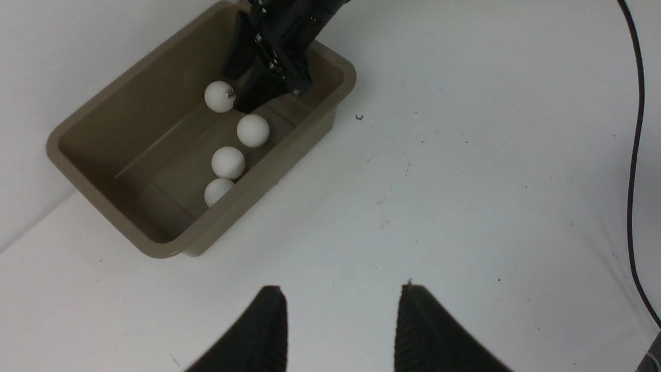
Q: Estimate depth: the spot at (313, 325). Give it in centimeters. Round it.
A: approximately 52 centimeters
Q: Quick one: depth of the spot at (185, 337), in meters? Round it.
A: approximately 0.53 meters
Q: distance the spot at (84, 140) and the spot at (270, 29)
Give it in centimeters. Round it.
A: approximately 26 centimeters
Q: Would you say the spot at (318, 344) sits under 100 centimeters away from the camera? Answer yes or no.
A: yes
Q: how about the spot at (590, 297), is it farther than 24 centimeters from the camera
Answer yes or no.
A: yes
